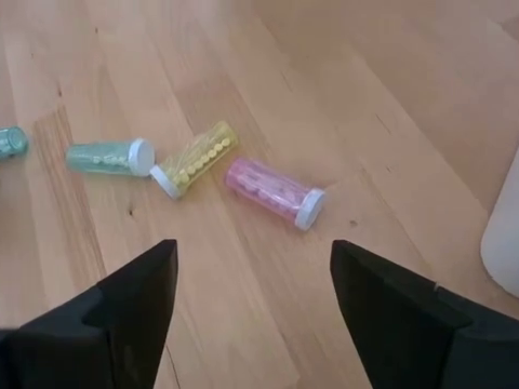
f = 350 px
How wide do my fingers need to spread to hold the pale teal bottle at pixel (123, 158)?
(A) 0.3 cm
(B) 2.3 cm
(C) 0.5 cm
(D) 1.1 cm
=> B
Looking at this picture, how long is the pale teal bottle at pixel (123, 158)?
(A) 1.4 cm
(B) 6.8 cm
(C) 3.1 cm
=> B
Depth of the pale teal bottle at pixel (123, 158) from the viewer?
(A) 42.4 cm
(B) 24.8 cm
=> B
Find the distance between the small pink-purple medicine bottle at pixel (284, 196) and the camera.
(A) 21.8 cm
(B) 59.9 cm
(C) 13.1 cm
(D) 36.1 cm
=> A
Can you tell how far the yellow bottle at pixel (183, 166) is from the camera?
(A) 24.5 cm
(B) 49.6 cm
(C) 34.9 cm
(D) 17.2 cm
=> A
